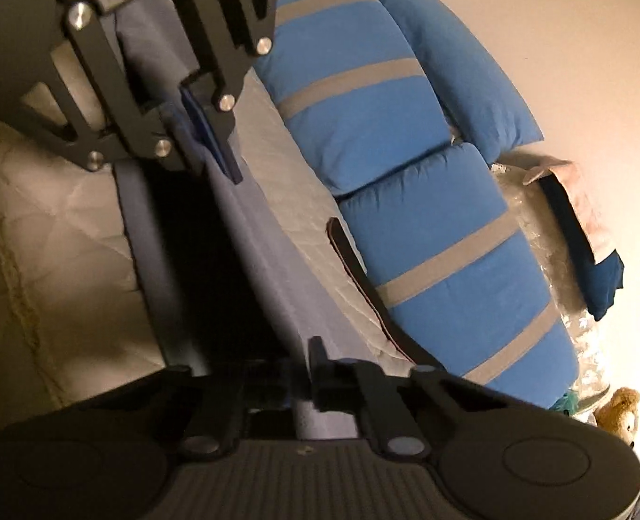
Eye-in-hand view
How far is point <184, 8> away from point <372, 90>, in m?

Straight line: 0.587m.

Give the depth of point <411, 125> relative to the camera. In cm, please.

Estimated at 62.9cm.

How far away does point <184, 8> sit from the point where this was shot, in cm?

I'd estimate 9.2cm.

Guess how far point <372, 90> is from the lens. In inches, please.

24.0in or so.

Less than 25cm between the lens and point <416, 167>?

no

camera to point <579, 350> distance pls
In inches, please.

26.0in from the camera.

